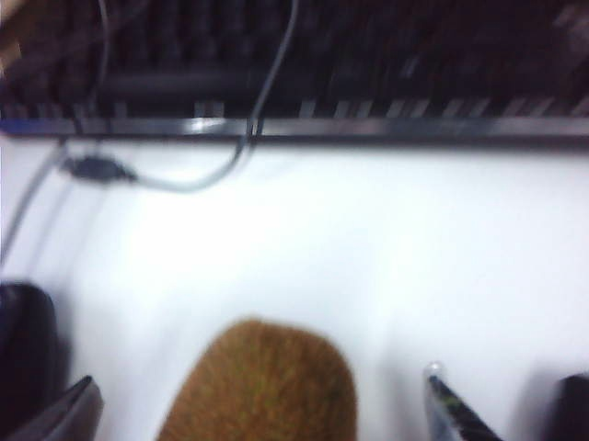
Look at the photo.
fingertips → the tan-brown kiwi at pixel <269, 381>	0.5 centimetres.
